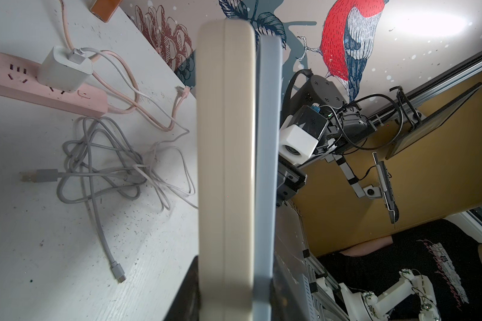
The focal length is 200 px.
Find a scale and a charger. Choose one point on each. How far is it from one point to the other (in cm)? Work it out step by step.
Scale: pixel (229, 160), depth ≈ 6.1 cm
Charger: pixel (65, 69), depth ≈ 27.0 cm
Gap across the image ≈ 24.3 cm
Depth gap = 27.0 - 6.1 = 20.9 cm
Distance = sqrt(gap across the image^2 + depth gap^2) = sqrt(24.3^2 + 20.9^2) = 32.1 cm
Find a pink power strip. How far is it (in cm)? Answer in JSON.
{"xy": [6, 79], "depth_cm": 25.5}
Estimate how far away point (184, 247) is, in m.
0.382
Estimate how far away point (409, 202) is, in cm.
101.2
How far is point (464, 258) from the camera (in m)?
0.921
